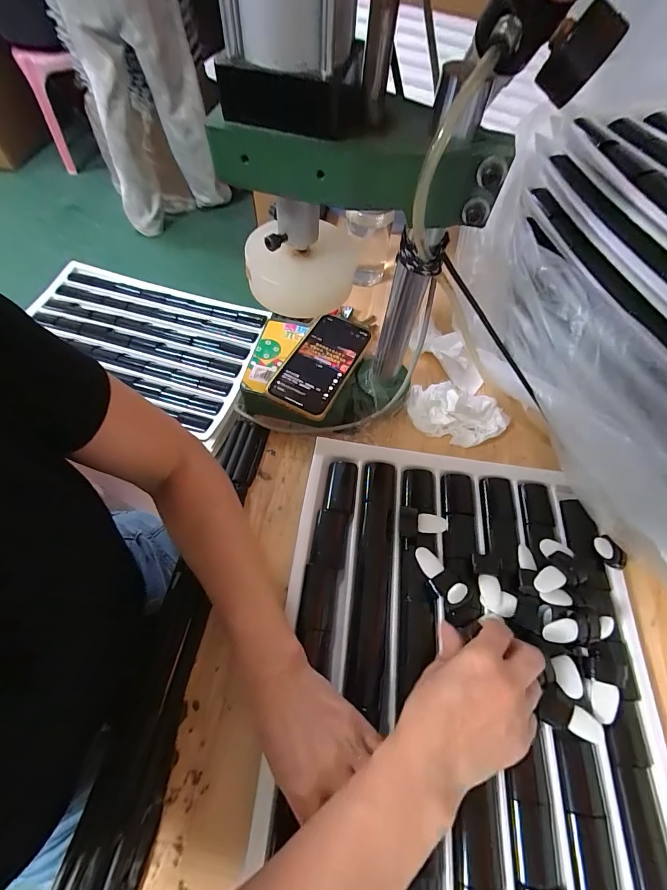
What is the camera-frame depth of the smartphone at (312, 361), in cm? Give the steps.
Edge pixels: (348, 319), (291, 407)
Physical size parallel to the image plane ≈ 12.4 cm
Size in pixels = √((348 − 291)² + (407 − 319)²) = 105 px
Focal length ≈ 380 px
Depth = focal length × physical size / size in pixels = 380 × 12.4 / 105 = 44.9 cm
